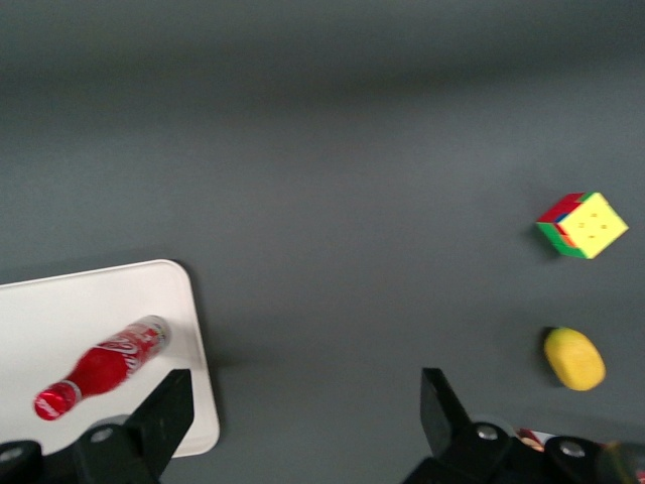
Q: Is the surface at <400, 443> in front of the cube at <583, 224>, as seen from the camera? Return a boolean.
A: False
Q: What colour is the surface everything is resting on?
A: Dark grey
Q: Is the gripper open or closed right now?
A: The gripper is open, with a wide gap between its two fingers.
Q: Tell me the distance between the camera and the yellow lemon at <575, 357>. Roughly is fine. Reply in plain English.
A: It's about 464 millimetres away.
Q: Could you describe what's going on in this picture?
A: A robot gripper's black fingers reach in from the bottom edge over a plain surface. On the left, a soda bottle lies on its side on a tray, while a puzzle cube and a lemon-like object sit over on the right. Something colourful is also partly hidden behind the gripper at the bottom right.
